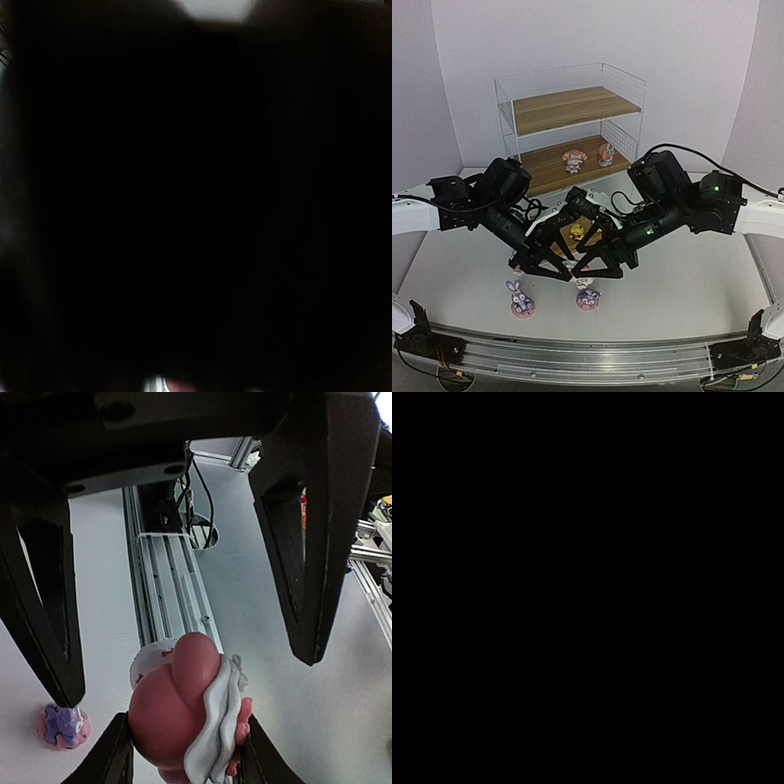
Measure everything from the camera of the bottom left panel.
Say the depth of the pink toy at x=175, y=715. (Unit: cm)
7.4
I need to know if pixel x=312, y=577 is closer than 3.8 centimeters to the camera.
no
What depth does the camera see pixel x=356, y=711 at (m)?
0.401
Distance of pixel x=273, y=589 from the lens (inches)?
19.6
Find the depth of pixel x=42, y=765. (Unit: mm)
238
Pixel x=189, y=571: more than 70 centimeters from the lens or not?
no
